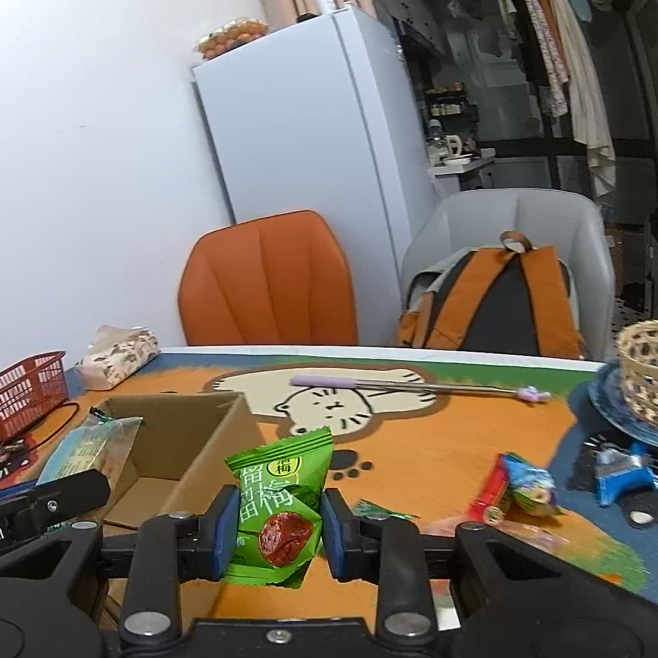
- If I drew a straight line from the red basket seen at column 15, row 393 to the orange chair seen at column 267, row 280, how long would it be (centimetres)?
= 75.4
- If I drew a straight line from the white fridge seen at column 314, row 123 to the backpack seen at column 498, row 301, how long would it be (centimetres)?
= 69.7
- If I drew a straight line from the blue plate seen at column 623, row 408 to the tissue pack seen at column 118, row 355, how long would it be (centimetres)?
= 72.5
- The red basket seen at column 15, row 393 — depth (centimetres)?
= 63.2
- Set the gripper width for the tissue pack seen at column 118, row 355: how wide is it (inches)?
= 3.9
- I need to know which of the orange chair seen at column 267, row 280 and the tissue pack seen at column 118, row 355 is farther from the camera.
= orange chair
